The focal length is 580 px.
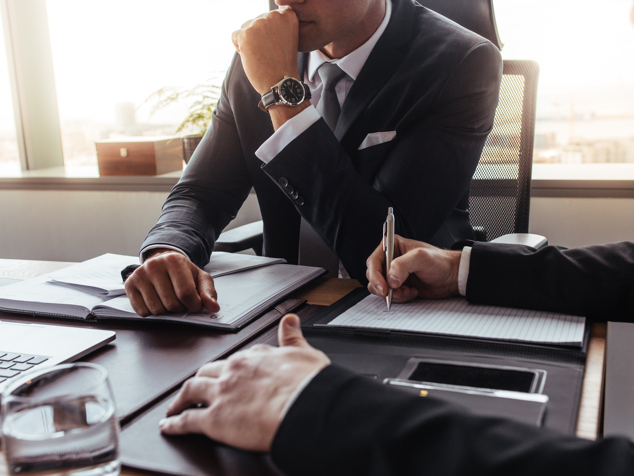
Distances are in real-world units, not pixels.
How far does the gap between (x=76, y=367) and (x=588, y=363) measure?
22.7 inches

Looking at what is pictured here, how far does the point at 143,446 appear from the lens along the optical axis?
1.81ft

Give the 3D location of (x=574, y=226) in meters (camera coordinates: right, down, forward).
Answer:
(0.93, -0.04, 2.07)

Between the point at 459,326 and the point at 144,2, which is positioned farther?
the point at 144,2

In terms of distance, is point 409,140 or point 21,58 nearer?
point 409,140

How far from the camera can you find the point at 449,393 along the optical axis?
0.60 m

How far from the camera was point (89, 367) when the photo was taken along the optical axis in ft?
1.71

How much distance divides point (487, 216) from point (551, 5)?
105cm

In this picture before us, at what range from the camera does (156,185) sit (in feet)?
8.48

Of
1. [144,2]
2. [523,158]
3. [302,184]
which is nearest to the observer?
[302,184]

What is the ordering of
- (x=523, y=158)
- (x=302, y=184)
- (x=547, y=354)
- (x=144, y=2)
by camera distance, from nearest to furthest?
(x=547, y=354) < (x=302, y=184) < (x=523, y=158) < (x=144, y=2)

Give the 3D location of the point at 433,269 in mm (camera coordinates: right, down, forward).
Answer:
(194, 53, 950)

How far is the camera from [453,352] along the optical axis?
2.39 ft

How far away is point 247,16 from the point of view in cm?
269

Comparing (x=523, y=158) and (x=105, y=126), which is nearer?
(x=523, y=158)

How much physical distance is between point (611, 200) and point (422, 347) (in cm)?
157

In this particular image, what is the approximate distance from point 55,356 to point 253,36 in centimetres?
86

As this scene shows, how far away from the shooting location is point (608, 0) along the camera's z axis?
212 cm

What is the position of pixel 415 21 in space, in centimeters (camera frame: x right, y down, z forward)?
(25, -56, 148)

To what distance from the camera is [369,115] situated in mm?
1382

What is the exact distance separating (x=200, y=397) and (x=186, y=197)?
3.10 feet

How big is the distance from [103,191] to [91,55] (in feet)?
2.53

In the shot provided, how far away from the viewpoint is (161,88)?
273cm
